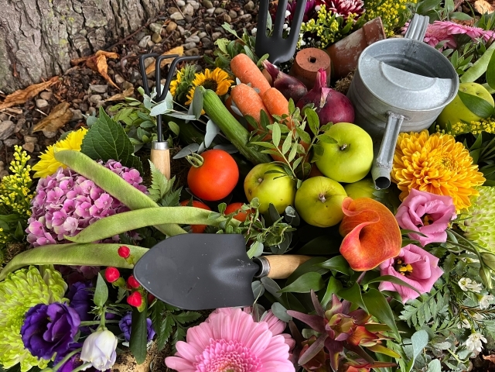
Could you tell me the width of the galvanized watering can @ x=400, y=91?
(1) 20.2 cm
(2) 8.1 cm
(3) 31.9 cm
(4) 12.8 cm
(4) 12.8 cm
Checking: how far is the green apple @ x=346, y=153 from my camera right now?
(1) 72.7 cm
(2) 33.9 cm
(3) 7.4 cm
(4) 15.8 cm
(1) 72.7 cm
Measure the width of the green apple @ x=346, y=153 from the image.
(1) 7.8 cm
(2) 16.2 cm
(1) 7.8 cm
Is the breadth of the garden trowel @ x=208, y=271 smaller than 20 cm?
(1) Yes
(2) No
(1) Yes
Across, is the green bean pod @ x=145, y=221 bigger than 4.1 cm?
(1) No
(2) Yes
(1) No
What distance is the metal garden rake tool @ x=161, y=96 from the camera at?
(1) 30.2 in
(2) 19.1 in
(1) 30.2 in
